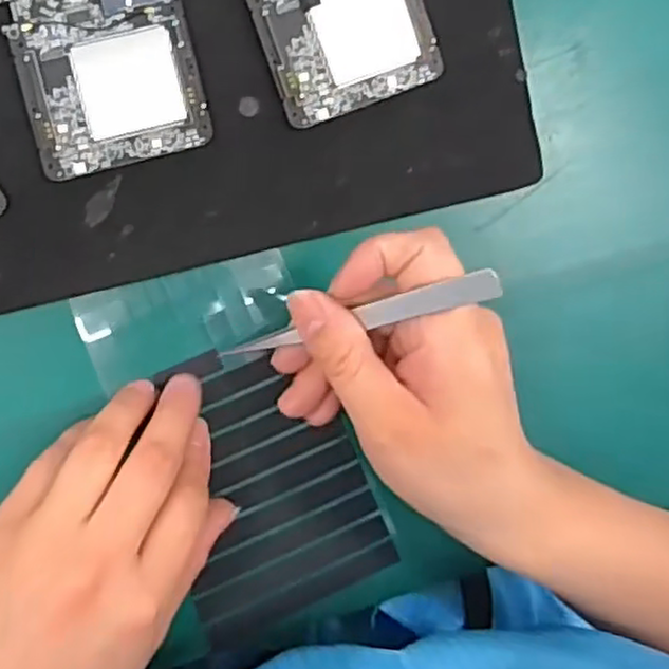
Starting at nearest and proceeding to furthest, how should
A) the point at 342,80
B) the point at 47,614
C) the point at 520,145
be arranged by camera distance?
1. the point at 47,614
2. the point at 342,80
3. the point at 520,145

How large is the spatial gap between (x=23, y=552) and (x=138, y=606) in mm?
45

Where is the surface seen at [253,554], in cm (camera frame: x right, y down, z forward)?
(-3.9, 9.4, 34.2)

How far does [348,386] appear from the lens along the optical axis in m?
0.283

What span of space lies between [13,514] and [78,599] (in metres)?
0.042

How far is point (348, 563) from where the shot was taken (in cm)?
35.5

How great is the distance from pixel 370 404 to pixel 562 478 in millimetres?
85

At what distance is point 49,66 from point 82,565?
0.192 metres

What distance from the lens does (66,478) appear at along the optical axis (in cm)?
27.1

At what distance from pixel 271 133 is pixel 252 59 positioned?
3.3 centimetres

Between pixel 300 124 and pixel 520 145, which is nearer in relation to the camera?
pixel 300 124

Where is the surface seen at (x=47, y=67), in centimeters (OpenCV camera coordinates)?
(-11.8, -10.9, 27.5)

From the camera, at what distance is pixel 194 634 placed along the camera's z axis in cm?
33.4

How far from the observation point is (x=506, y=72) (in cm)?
33.7

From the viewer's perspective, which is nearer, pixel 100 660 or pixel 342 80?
pixel 100 660

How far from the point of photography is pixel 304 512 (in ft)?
1.137

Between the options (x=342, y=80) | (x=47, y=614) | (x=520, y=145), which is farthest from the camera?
(x=520, y=145)

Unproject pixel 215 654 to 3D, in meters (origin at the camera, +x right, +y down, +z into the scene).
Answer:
(-0.055, 0.136, 0.341)

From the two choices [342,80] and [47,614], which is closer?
[47,614]

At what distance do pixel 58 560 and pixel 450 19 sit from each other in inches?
10.65

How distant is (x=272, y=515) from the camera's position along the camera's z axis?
13.51 inches

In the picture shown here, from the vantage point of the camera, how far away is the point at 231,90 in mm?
303

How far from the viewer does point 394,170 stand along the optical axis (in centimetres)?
33.3
